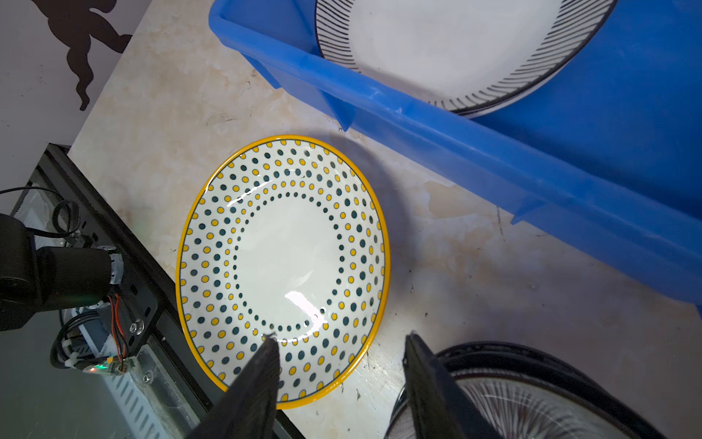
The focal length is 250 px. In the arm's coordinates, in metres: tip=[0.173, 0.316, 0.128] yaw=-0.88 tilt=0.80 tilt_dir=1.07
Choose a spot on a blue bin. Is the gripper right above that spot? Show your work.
Blue bin: pixel (615, 107)
Going straight down, the gripper lands at: (380, 317)
Gap right in the image ≈ 0.165 m
Gap up in the image ≈ 0.129 m
Image right, in the arm's axes = (cos(yaw), sin(yaw)) = (cos(-0.88), sin(-0.88)) = (0.637, -0.771)
Image up, in the arm's axes = (-sin(yaw), cos(yaw)) = (0.771, 0.637)
Move = gap right × image right + gap up × image up = 0.165 × (0.637, -0.771) + 0.129 × (0.771, 0.637) = (0.205, -0.045) m
Target = tip + move = (0.173, 0.316) + (0.205, -0.045) = (0.378, 0.271) m
Length of the move = √(0.205² + (-0.045)²) = 0.210 m
Lined up (within 0.02 m)? 0.210 ≥ 0.02, so no
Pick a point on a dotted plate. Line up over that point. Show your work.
Dotted plate: pixel (283, 253)
Going straight down, the gripper lands at: (380, 317)
Gap right in the image ≈ -0.098 m
Gap up in the image ≈ 0.046 m
Image right, in the arm's axes = (cos(yaw), sin(yaw)) = (cos(-0.88), sin(-0.88)) = (0.637, -0.771)
Image up, in the arm's axes = (-sin(yaw), cos(yaw)) = (0.771, 0.637)
Move = gap right × image right + gap up × image up = -0.098 × (0.637, -0.771) + 0.046 × (0.771, 0.637) = (-0.027, 0.105) m
Target = tip + move = (0.173, 0.316) + (-0.027, 0.105) = (0.146, 0.421) m
Length of the move = √((-0.027)² + 0.105²) = 0.108 m
Lined up before moving (within 0.02 m)? 0.108 ≥ 0.02, so no
